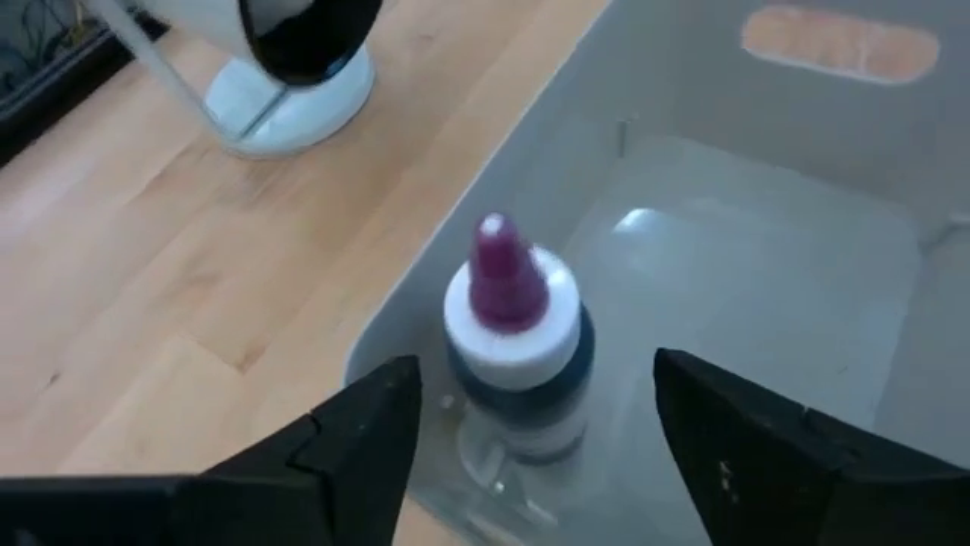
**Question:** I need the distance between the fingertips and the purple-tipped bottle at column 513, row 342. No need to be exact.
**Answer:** About 17 mm

